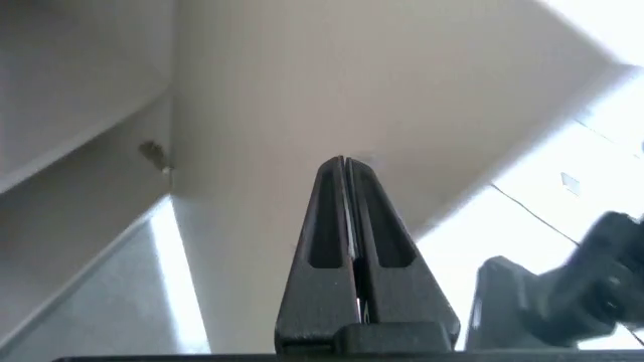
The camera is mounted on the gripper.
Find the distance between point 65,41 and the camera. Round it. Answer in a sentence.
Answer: The camera sees point 65,41 at a depth of 0.46 m.
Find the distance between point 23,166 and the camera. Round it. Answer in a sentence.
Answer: The camera sees point 23,166 at a depth of 0.33 m.
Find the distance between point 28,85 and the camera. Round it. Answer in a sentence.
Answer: The camera sees point 28,85 at a depth of 0.40 m.
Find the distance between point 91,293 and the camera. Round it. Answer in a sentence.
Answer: The camera sees point 91,293 at a depth of 0.62 m.
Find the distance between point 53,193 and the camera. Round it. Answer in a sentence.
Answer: The camera sees point 53,193 at a depth of 0.58 m.
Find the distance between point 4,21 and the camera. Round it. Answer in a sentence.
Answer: The camera sees point 4,21 at a depth of 0.44 m.
